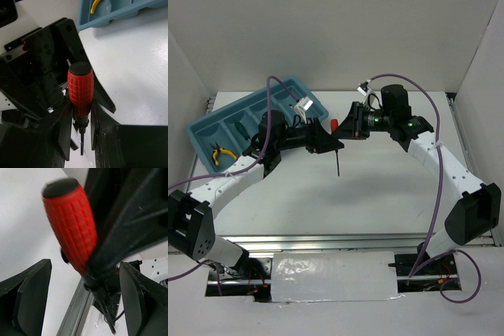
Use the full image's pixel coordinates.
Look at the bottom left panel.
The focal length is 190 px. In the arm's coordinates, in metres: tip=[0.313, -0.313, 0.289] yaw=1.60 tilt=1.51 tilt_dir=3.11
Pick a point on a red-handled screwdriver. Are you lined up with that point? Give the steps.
Red-handled screwdriver: at (70, 223)
Spot straight below the gripper: (83, 265)
Gap right in the picture: about -0.048 m
Gap up in the picture: about -0.012 m (as if seen from straight overhead; perspective puts the point's pixel above the landing spot)
Picture right, in the arm's axes = (cos(yaw), sin(yaw)) = (cos(1.60), sin(1.60)) = (-0.029, 1.000)
Picture up, in the arm's axes = (-sin(yaw), cos(yaw)) = (-1.000, -0.029)
Move = gap right * picture right + gap up * picture up = -0.048 * (-0.029, 1.000) + (-0.012) * (-1.000, -0.029) = (0.013, -0.048) m
Target = tip + move = (0.313, -0.313) + (0.013, -0.048) = (0.326, -0.361) m
Length of the move = sqrt(0.013^2 + (-0.048)^2) = 0.050 m
Lined up (within 0.02 m)? 0.050 >= 0.02, so no
